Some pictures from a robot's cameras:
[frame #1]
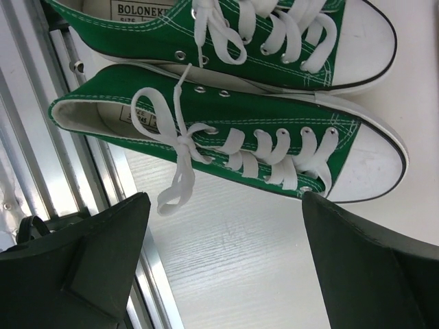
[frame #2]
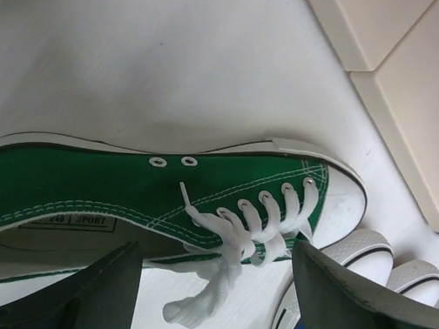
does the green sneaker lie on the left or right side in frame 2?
left
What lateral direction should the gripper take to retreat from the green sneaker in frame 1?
left
